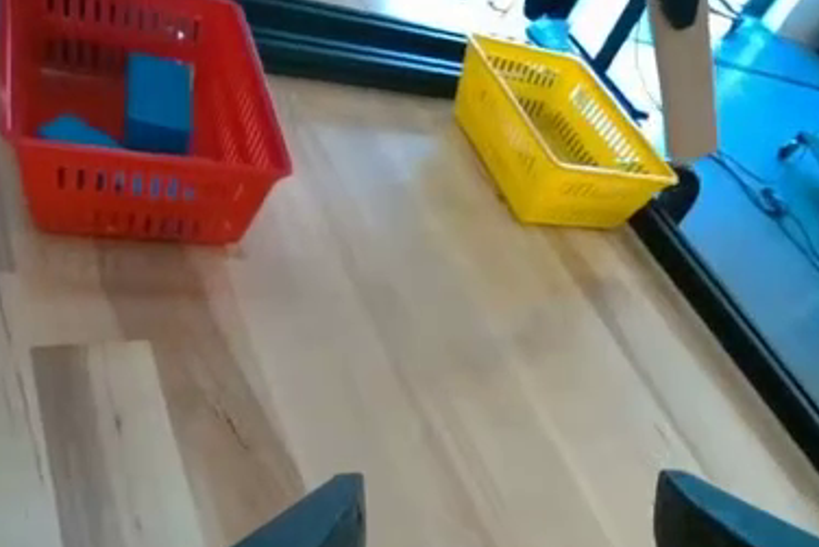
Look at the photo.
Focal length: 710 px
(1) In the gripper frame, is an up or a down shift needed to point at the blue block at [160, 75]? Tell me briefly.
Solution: You'd move up.
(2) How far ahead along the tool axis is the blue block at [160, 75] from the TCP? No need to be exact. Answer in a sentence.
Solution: The gripper's remaining advance to be level with the blue block at [160, 75] is 30 cm.
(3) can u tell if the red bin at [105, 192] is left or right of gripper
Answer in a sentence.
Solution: Horizontally, the red bin at [105, 192] is offset from the gripper to the left.
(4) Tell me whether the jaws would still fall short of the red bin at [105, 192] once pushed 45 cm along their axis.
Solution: No.
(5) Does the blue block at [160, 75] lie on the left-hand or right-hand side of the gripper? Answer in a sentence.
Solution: The lateral correction needed for the blue block at [160, 75] is to the left.
